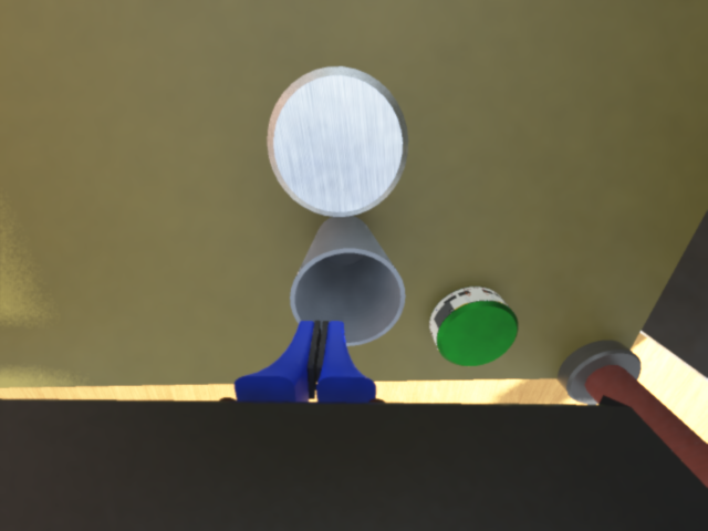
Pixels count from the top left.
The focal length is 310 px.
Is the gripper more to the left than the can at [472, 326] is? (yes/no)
Yes.

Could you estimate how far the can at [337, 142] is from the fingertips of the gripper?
98 mm.

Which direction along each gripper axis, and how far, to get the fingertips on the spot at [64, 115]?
Left 210 mm, up 76 mm and forward 172 mm.

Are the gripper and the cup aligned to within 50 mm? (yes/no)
No.

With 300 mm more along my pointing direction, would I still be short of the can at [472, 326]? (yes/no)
No.

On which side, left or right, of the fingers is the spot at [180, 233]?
Left.

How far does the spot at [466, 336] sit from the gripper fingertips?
237 mm.

